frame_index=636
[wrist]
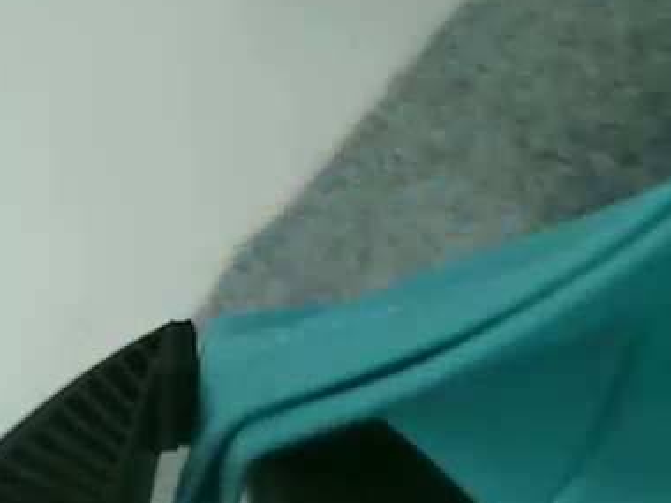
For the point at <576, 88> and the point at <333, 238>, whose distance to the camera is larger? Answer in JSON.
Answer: {"estimate": "point at <333, 238>"}
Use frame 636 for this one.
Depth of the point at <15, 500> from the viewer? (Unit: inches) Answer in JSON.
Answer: {"estimate_in": 3}
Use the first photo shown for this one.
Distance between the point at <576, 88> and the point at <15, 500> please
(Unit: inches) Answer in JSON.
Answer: {"estimate_in": 10}
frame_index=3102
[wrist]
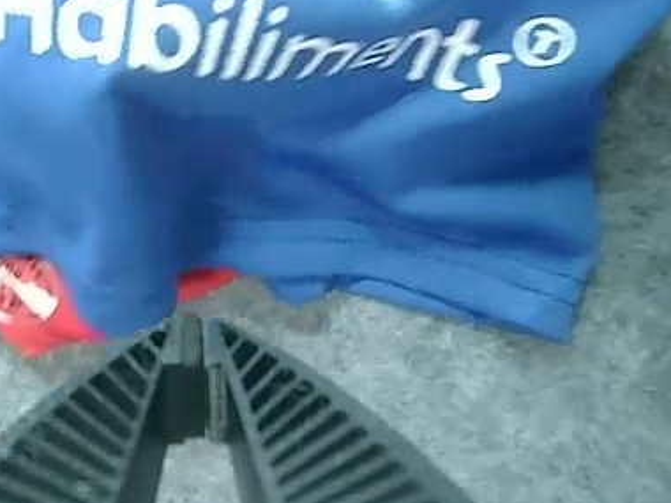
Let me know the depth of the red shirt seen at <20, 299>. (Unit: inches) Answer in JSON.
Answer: {"estimate_in": 9}
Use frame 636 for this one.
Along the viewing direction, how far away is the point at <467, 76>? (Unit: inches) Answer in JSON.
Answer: {"estimate_in": 13}
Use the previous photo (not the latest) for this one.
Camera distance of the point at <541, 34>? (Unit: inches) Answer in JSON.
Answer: {"estimate_in": 12}
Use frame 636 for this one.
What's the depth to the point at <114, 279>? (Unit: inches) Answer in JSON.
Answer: {"estimate_in": 14}
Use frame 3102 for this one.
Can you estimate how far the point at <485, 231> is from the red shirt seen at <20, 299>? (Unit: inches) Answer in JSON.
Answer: {"estimate_in": 5}
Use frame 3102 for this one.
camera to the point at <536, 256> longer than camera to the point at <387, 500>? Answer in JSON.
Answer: {"estimate": true}
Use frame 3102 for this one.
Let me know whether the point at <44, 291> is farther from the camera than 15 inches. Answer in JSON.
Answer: {"estimate": false}
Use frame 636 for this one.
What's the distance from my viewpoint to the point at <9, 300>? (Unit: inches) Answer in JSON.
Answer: {"estimate_in": 14}
